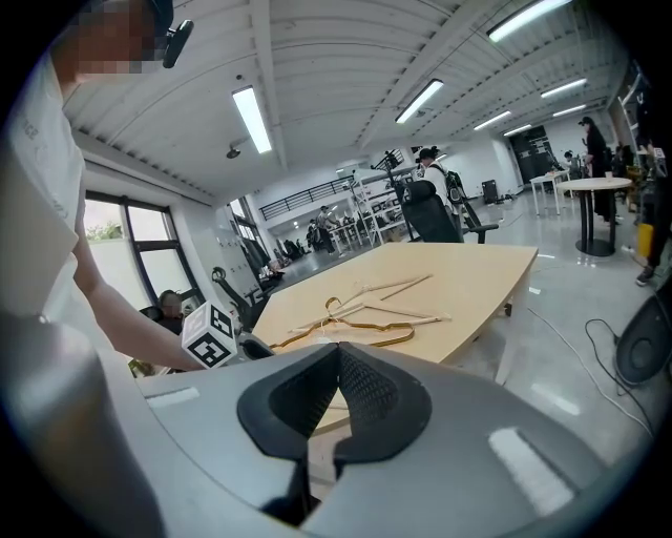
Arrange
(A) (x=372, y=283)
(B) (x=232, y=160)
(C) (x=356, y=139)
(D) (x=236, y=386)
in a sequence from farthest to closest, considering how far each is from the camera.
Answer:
(C) (x=356, y=139) > (B) (x=232, y=160) > (A) (x=372, y=283) > (D) (x=236, y=386)

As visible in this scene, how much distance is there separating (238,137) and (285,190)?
2321mm

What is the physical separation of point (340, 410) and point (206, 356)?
226 millimetres

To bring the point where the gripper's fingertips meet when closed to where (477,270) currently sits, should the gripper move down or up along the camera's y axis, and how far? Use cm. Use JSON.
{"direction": "up", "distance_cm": 3.2}

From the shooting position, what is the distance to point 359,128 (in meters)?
2.788

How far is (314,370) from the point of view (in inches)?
3.07

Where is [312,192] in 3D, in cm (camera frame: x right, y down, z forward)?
(-70.8, -194.4, 410.3)

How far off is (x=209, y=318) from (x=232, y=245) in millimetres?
3149

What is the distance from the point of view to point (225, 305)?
2.247 metres

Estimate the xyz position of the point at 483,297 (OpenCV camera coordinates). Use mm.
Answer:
(332, 78, 283)

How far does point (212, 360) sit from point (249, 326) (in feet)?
5.650

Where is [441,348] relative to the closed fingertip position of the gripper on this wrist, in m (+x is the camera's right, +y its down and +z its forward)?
(0.191, 0.098, 0.127)

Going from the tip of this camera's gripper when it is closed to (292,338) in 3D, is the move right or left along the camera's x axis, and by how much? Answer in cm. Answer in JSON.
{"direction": "left", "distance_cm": 12.5}

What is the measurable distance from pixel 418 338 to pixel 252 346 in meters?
0.341

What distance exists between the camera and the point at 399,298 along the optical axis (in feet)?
1.449

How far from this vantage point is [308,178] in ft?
13.367

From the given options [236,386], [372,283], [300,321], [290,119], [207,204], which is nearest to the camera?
[236,386]

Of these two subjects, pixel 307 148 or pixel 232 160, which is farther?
pixel 307 148

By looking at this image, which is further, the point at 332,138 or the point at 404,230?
the point at 404,230

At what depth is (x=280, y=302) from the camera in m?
0.849

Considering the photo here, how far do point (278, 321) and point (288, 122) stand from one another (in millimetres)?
2833

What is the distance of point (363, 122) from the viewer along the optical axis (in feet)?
8.473

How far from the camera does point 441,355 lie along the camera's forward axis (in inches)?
8.65

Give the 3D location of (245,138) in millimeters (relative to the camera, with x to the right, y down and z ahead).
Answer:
(-1417, -1913, 1830)

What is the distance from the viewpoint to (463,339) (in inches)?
8.79

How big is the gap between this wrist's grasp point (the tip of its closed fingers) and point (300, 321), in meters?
0.475
